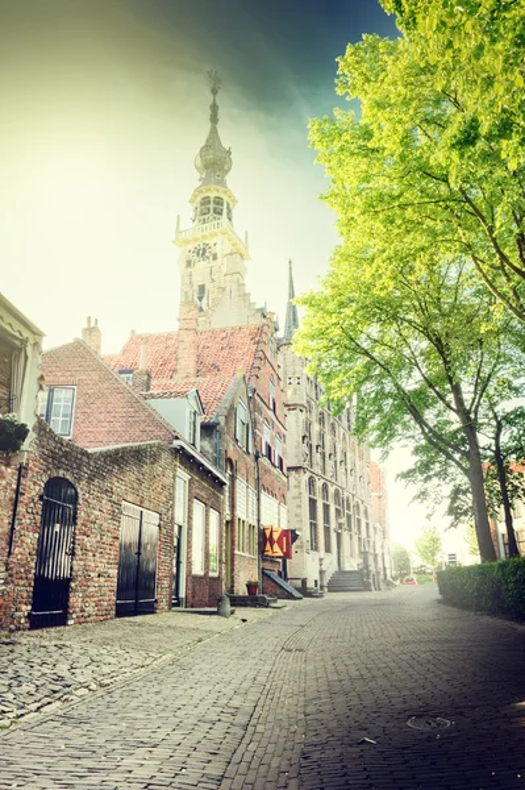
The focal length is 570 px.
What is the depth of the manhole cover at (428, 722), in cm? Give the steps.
Opposite edges: (406, 722), (450, 726)
Physical span ≈ 38.6 cm
Apparent span = √((450 - 406)² + (726 - 722)²) = 44 px
Distance = focal length · physical span / apparent span = 570 · 38.6 / 44 = 500.0 cm
